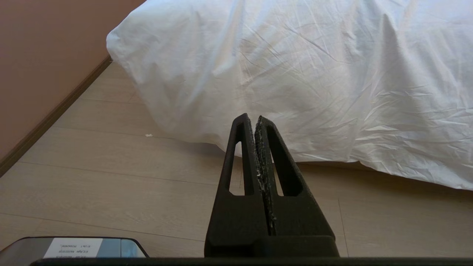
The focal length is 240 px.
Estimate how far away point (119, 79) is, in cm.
130.4
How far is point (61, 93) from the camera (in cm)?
109.9
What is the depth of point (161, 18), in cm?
53.5
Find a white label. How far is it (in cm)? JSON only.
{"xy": [66, 248], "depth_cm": 45.5}
